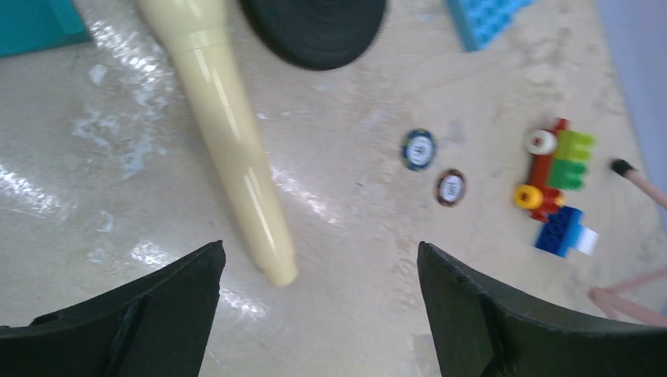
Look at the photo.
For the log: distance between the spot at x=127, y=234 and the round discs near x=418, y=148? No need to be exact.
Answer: 245 millimeters
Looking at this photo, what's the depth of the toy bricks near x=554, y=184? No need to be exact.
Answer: 374 millimeters
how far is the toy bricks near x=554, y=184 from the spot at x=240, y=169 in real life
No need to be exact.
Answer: 343 millimeters
